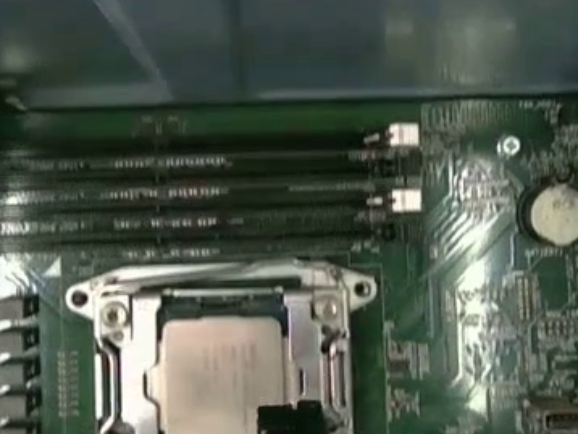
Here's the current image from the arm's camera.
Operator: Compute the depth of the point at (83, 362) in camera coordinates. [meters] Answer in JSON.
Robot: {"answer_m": 0.211}
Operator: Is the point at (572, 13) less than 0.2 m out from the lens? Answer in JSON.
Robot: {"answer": true}
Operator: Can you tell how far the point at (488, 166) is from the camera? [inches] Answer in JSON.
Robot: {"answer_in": 8.7}
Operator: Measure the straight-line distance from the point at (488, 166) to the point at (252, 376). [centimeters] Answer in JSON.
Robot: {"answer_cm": 10.5}
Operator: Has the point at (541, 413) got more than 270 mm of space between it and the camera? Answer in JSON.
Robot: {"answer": false}
